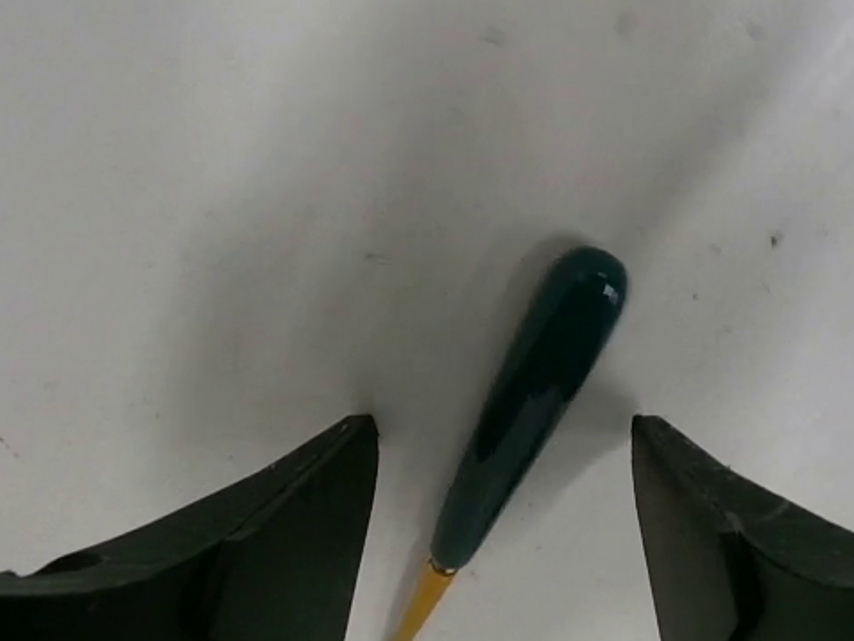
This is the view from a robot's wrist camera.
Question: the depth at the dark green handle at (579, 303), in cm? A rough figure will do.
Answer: 13 centimeters.

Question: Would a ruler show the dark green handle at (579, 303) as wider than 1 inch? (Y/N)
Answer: N.

